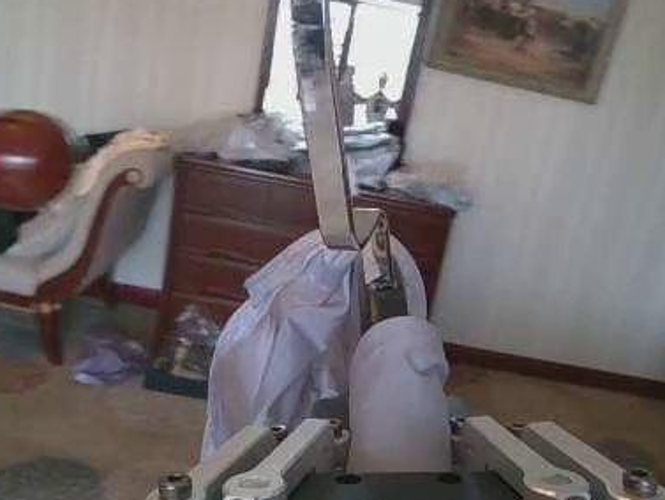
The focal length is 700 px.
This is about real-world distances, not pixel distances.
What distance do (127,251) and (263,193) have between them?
3.177 ft

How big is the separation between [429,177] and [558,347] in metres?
1.285

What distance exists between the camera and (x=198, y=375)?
9.176 feet

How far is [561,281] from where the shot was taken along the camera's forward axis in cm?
350.6

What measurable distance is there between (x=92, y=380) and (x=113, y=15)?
1652 mm

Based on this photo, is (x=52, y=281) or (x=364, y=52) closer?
(x=52, y=281)

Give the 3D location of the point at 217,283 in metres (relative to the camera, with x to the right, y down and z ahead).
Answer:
(-0.495, 0.146, 3.028)

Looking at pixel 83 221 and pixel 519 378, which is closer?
pixel 83 221

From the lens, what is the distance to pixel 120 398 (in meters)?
2.690

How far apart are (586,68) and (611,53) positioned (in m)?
0.126

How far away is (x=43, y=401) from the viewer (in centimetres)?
256.9

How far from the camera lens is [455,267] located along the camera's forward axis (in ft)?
11.468

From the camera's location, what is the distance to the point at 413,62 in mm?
3185

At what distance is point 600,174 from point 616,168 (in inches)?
3.10

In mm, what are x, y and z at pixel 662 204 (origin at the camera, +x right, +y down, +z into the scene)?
(1625, -226, 3377)

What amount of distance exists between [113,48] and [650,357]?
10.157ft

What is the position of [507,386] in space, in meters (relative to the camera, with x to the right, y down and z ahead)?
(0.876, 0.681, 3.458)

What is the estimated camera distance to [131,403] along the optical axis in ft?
8.736

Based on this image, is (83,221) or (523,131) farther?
(523,131)

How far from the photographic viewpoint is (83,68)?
10.715 ft

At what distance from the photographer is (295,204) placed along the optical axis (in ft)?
9.568
